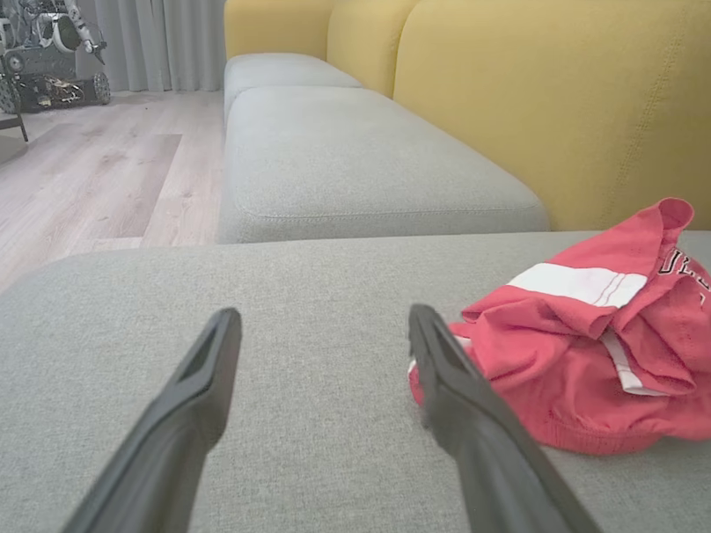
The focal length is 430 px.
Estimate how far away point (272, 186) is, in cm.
70.4
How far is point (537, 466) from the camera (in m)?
0.06
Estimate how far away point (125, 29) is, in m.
3.15
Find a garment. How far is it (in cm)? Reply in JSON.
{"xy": [603, 360], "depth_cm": 26.7}
